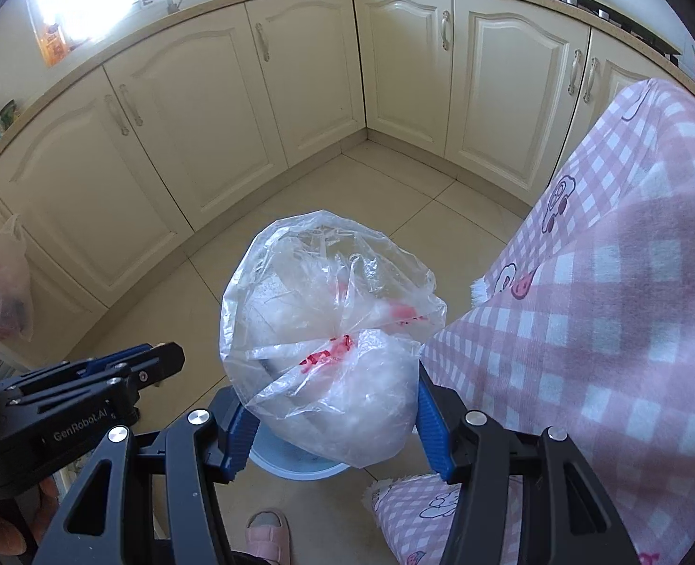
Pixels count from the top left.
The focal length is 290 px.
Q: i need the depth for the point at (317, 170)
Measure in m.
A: I'd estimate 1.173 meters.
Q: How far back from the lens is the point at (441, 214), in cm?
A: The depth is 97.7 centimeters.
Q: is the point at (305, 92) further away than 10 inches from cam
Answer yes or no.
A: Yes
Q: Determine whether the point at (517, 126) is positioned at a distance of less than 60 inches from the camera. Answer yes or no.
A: Yes
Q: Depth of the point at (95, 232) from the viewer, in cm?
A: Maybe 62.1 centimeters.
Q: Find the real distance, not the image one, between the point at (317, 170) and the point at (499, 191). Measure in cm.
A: approx 74.2 centimeters
